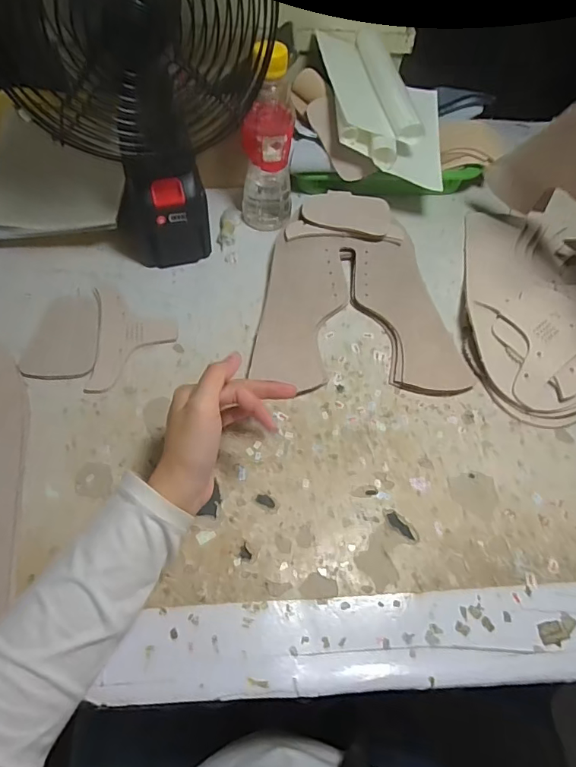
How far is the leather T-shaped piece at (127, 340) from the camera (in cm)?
48.2
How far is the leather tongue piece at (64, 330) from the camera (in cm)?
47.6
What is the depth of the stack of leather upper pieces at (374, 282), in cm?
51.1
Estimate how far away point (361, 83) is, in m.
0.54
